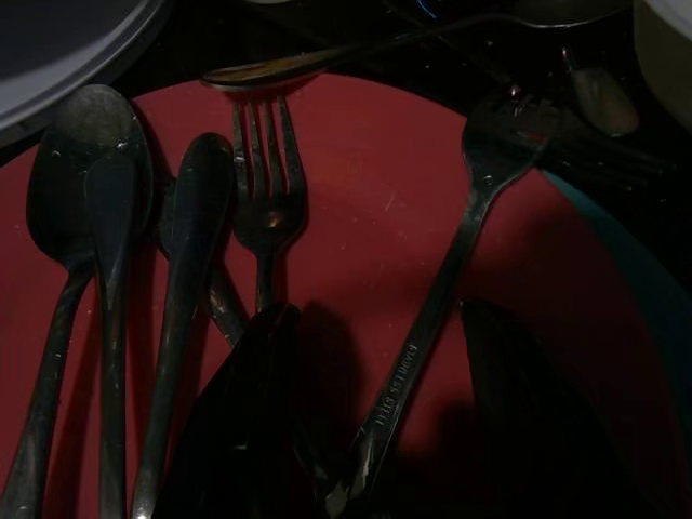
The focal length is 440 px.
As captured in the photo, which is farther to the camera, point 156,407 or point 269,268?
point 269,268

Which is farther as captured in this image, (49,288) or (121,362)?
(49,288)

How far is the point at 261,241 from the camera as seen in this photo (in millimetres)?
123

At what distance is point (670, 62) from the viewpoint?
0.12 metres

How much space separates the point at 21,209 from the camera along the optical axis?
0.481 feet

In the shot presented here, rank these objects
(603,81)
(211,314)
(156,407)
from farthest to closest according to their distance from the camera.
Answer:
(603,81), (211,314), (156,407)

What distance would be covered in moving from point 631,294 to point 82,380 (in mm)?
136

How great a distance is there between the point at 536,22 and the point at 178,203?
0.472 feet

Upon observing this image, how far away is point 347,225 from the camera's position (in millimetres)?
128

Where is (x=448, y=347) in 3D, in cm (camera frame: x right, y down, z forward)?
(2.3, 2.1, 10.4)

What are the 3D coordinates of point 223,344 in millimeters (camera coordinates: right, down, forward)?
(-34, 23, 119)

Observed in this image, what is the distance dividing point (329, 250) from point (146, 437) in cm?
6.3

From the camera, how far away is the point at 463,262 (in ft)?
0.37

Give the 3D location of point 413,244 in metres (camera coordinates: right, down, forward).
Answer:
(0.017, -0.003, 0.122)

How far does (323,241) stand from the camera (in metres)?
0.13

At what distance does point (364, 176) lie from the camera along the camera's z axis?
13.0cm

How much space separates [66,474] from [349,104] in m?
0.12

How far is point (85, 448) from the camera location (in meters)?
0.11

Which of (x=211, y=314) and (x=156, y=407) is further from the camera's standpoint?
(x=211, y=314)

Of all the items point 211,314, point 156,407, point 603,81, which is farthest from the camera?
point 603,81

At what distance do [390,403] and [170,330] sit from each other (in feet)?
0.17

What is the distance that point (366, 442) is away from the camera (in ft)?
0.31

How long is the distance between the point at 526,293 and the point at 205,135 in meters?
0.10
